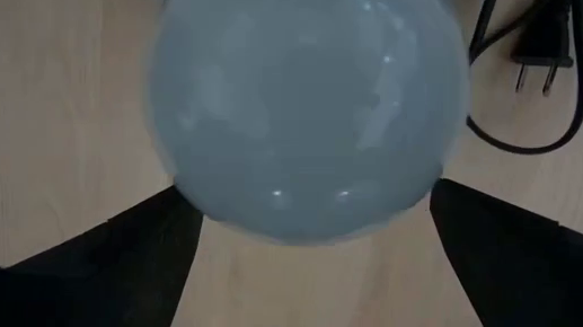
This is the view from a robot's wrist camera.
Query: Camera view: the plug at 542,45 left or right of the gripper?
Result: right
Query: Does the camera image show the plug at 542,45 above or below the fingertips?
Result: above
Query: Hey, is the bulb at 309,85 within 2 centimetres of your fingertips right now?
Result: no
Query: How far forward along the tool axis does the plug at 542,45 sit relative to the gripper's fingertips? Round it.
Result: approximately 4 inches
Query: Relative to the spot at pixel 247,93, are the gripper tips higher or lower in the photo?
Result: lower
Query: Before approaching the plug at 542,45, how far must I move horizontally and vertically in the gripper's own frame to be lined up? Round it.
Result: 5 inches to the right, 1 inch up
